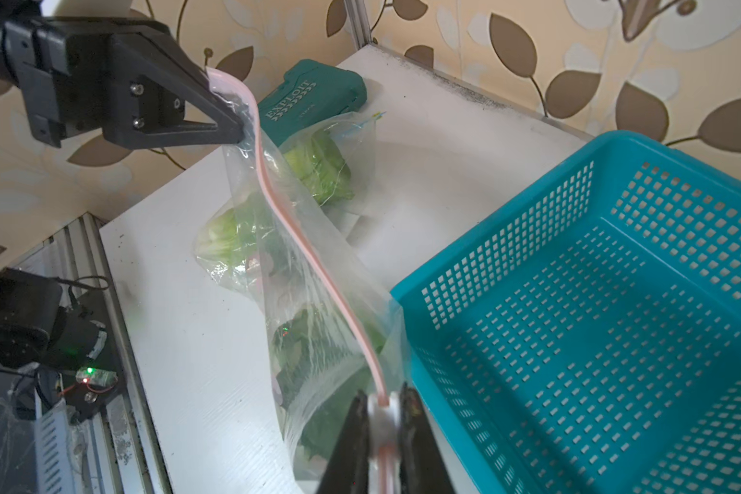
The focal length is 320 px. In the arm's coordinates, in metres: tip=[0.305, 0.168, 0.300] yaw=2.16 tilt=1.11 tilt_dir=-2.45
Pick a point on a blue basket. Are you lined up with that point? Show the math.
Blue basket: pixel (619, 324)
Going straight down, the gripper lands at: (434, 464)
Gap right in the picture: about 0.213 m
Gap up in the picture: about 0.120 m
Picture right, in the arm's axes = (cos(yaw), sin(yaw)) = (cos(2.16), sin(2.16)) = (-0.556, 0.831)
Picture up, in the arm's axes = (-sin(yaw), cos(yaw)) = (-0.831, -0.556)
Move = gap right * picture right + gap up * picture up = 0.213 * (-0.556, 0.831) + 0.120 * (-0.831, -0.556) = (-0.218, 0.110) m
Goal = tip + move = (0.305, 0.168) + (-0.218, 0.110) = (0.087, 0.278) m
Distance to move = sqrt((-0.218)^2 + 0.110^2) = 0.244 m
Lined up (within 0.02 m)? 0.244 >= 0.02, so no
